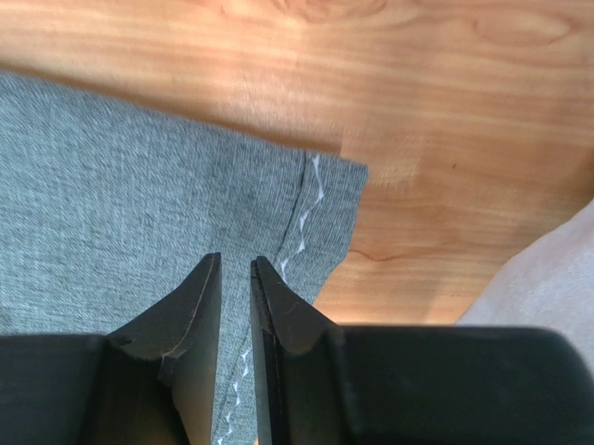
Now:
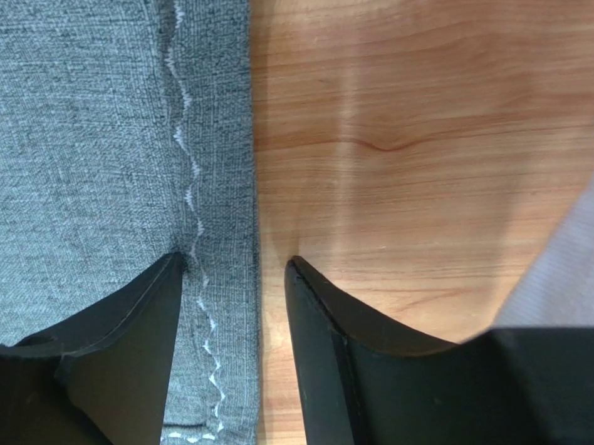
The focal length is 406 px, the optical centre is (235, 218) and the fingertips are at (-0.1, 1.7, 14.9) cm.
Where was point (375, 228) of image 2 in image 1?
[361, 307]
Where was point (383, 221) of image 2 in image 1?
[367, 303]
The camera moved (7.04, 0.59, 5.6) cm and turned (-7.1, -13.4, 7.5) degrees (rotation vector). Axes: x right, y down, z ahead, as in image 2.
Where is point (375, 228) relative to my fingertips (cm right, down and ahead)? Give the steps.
Same point in image 1: (361, 307)
Lens distortion: small
Corrected for the turn = (361, 307) rotated by (7.1, 13.4, -7.5) degrees = (481, 237)
Shift in x = 481 − 375 = 106 px
Pixels from centre = 481 − 235 = 246 px
Depth = (focal length × move right − pixels from centre × move ahead) / shift = (406 × 7.04 − 246 × 5.6) / 106 = (2858.24 − 1377.6) / 106 = 1480.64 / 106 = 14.0 cm
Right of the camera = (x − centre x) × depth / focal length = (375 − 235) × 14.0 / 406 = 4.8 cm
Down from the camera = (y − centre y) × depth / focal length = (228 − 218) × 14.0 / 406 = 0.3 cm
From the fingertips = (right, down, depth) − fingertips = (4.8, 0.3, 14.0) − (-0.1, 1.7, 14.9) = (4.9, -1.4, -0.9) cm
Between the fingers? maybe
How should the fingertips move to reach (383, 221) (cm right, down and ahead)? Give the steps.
Same point in image 1: (367, 303)
Lens distortion: small
Corrected for the turn = (367, 303) rotated by (7.1, 13.4, -7.5) degrees = (488, 232)
Shift in x = 488 − 383 = 105 px
Pixels from centre = 488 − 235 = 253 px
Depth = (focal length × move right − pixels from centre × move ahead) / shift = (406 × 7.04 − 253 × 5.6) / 105 = (2858.24 − 1416.8) / 105 = 1441.44 / 105 = 13.7 cm
Right of the camera = (x − centre x) × depth / focal length = (383 − 235) × 13.7 / 406 = 5.0 cm
Down from the camera = (y − centre y) × depth / focal length = (221 − 218) × 13.7 / 406 = 0.1 cm
From the fingertips = (right, down, depth) − fingertips = (5.0, 0.1, 13.7) − (-0.1, 1.7, 14.9) = (5.1, -1.6, -1.2) cm
Between the fingers? no
